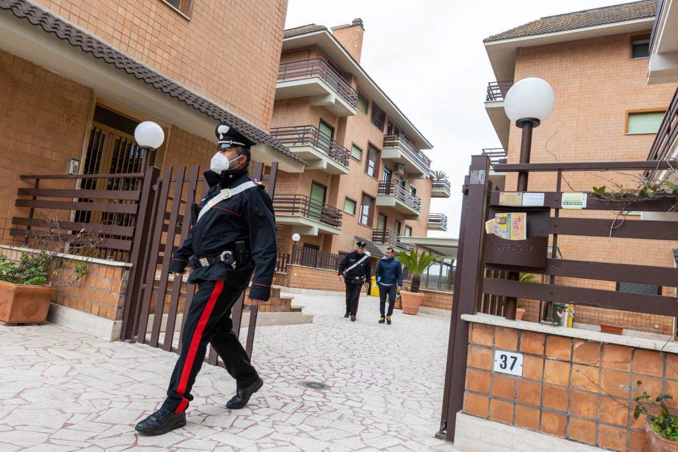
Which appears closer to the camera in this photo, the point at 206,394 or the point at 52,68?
the point at 206,394

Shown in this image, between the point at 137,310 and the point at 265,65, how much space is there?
346 inches

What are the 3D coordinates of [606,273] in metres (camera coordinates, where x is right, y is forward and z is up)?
(1.77, 2.77, -0.32)

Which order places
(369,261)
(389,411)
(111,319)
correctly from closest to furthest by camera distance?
(389,411)
(111,319)
(369,261)

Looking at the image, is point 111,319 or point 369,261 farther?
point 369,261

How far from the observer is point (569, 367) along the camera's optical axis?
107 inches

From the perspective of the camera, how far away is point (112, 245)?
204 inches

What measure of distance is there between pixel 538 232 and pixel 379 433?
189 cm

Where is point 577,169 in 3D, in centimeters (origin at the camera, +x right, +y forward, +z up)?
(174, 305, 42)

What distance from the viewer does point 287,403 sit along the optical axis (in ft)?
11.7

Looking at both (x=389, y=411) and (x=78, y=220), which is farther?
(x=78, y=220)

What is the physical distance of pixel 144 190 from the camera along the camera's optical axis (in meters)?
5.00

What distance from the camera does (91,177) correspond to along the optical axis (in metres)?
5.39

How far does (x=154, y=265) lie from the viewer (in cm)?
486

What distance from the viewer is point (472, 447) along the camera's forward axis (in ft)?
9.52

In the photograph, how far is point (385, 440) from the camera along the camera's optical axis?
9.81ft

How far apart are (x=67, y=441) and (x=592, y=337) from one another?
10.7 feet

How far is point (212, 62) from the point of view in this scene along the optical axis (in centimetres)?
1014

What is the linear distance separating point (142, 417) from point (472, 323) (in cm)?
245

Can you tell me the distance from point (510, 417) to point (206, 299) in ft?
7.36

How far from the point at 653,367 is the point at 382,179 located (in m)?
26.5

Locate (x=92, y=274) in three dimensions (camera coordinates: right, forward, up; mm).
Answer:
(-3037, 5145, -595)

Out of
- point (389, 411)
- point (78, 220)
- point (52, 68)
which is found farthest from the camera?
point (78, 220)
